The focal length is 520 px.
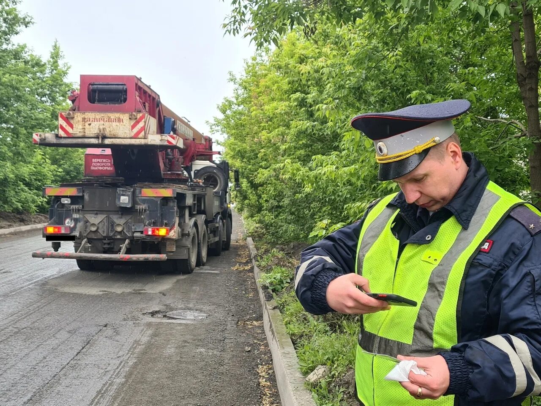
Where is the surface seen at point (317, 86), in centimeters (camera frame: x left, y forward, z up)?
(-88, 964, 218)

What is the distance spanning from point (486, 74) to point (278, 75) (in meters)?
9.99

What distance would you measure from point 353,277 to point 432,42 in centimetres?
420

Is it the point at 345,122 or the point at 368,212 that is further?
the point at 345,122

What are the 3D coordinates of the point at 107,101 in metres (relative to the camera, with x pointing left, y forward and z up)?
(2.97, 9.38, 1.85)

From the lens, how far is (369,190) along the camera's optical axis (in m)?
5.33

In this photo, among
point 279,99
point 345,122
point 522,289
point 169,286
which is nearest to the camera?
point 522,289

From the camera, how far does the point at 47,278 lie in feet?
30.5

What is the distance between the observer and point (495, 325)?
1.60 m

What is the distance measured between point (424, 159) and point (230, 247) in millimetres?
14652

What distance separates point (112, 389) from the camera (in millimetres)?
4285

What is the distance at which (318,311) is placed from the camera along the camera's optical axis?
1949mm

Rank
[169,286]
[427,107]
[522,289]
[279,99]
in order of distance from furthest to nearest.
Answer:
[279,99], [169,286], [427,107], [522,289]

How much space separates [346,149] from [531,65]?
5.92 feet

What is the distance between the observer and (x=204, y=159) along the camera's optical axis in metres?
14.0

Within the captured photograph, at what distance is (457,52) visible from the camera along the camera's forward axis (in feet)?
18.9

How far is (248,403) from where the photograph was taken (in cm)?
414

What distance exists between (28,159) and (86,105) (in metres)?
11.5

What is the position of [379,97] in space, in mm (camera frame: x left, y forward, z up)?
(-1101, 5191, 1062)

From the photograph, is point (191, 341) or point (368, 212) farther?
point (191, 341)

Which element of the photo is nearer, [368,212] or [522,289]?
[522,289]

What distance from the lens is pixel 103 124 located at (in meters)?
9.03

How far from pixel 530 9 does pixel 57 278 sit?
332 inches
